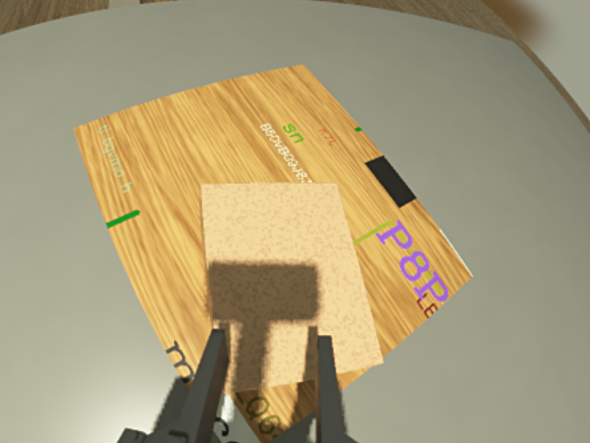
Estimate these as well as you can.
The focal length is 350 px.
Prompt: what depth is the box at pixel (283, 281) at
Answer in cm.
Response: 18.7 cm.

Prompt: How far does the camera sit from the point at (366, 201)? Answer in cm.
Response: Roughly 26.5 cm from the viewpoint.

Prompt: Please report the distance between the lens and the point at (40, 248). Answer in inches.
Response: Looks like 7.1 in.

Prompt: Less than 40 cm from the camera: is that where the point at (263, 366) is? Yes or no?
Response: Yes

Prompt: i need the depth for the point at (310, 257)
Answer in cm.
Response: Depth: 19.8 cm.

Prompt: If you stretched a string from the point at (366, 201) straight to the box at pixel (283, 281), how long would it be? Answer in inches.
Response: roughly 4.4 in

